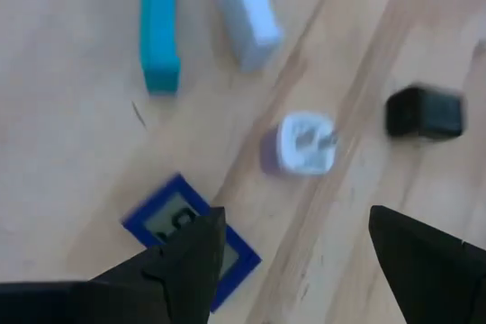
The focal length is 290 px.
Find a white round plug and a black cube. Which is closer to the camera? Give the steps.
White round plug: pixel (302, 145), depth: about 14.2 cm
Black cube: pixel (422, 112), depth: about 17.6 cm
Compare the depths: 14.2 < 17.6
Closer: white round plug
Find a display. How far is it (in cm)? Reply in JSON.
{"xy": [166, 214], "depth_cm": 13.8}
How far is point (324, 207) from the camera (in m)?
0.18
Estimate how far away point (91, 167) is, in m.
0.14
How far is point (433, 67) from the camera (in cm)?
22.8
